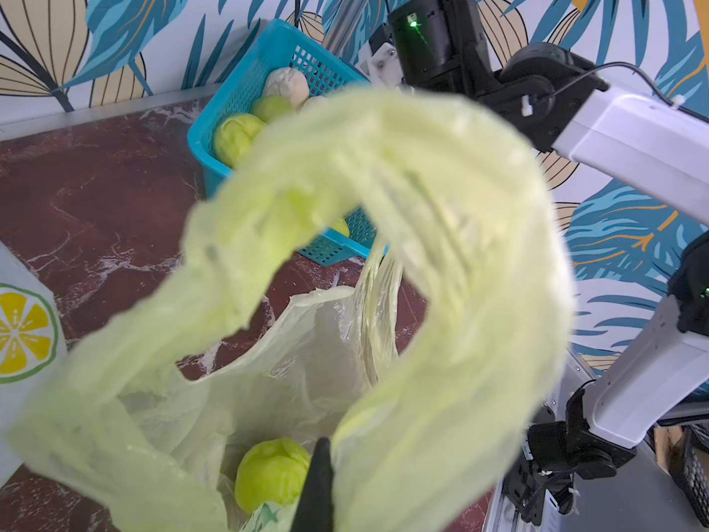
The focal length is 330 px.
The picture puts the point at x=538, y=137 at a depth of 11.3 inches.
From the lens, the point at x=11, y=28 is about 11.8 inches away.
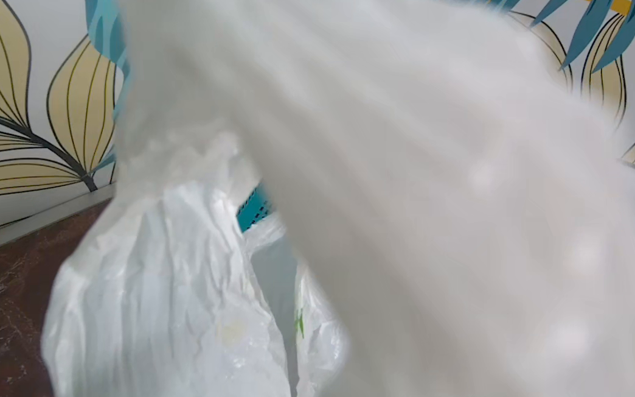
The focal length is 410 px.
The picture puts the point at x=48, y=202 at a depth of 19.2 inches.
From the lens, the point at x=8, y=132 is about 15.3 inches away.
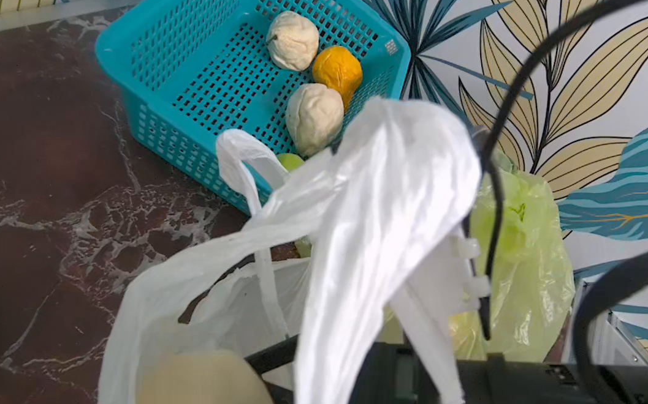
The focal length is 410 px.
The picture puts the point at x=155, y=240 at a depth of 14.9 inches.
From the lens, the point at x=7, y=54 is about 15.0 inches away.
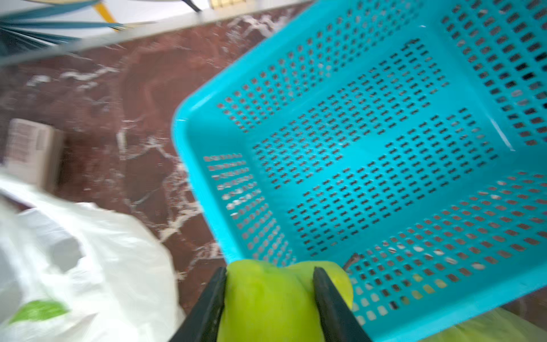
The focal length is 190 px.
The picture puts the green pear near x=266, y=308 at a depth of 3.0 inches.
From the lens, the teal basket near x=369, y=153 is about 10.0 inches away.
